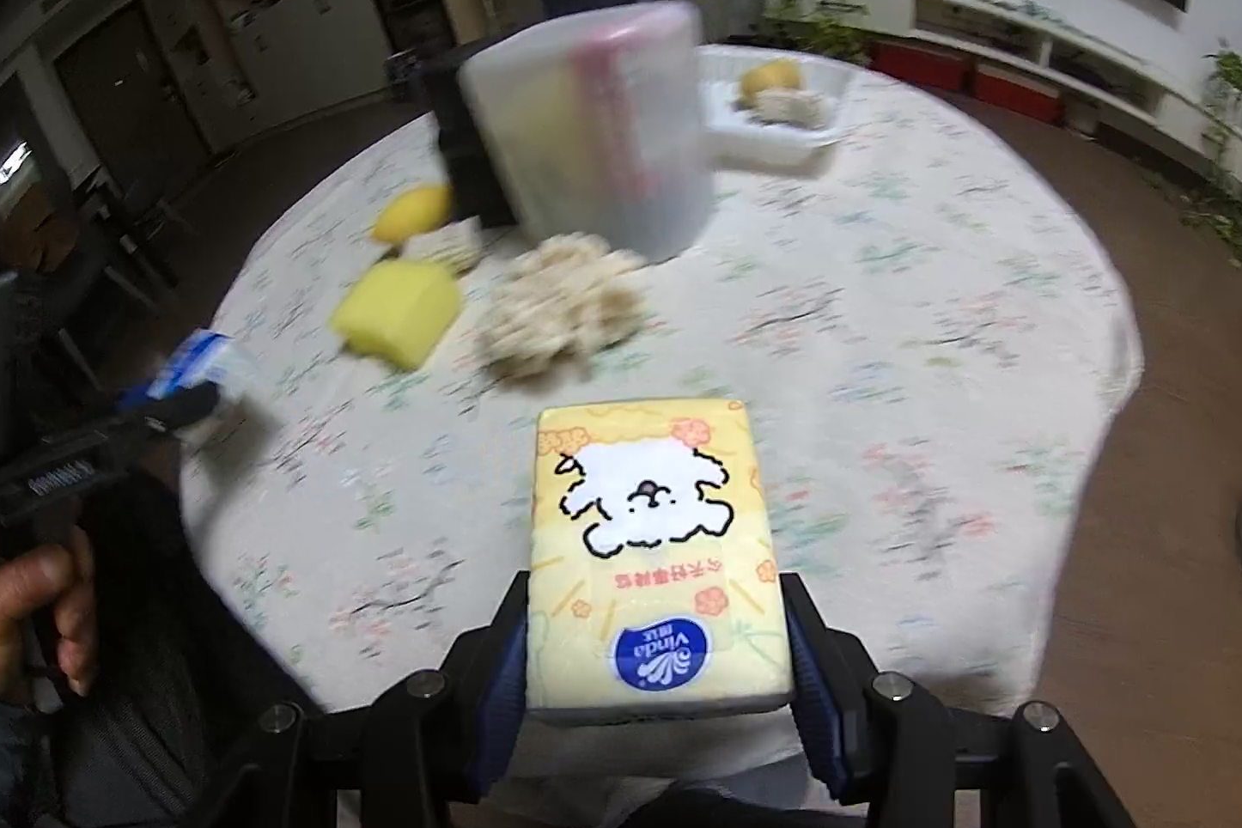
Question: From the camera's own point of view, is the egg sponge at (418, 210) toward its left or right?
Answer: Left.

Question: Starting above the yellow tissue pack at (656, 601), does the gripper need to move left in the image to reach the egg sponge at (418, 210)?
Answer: Yes.

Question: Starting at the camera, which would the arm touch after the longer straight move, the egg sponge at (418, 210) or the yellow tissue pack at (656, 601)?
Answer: The egg sponge.

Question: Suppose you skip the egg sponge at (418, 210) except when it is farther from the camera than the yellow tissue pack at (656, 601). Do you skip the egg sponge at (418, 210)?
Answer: No.

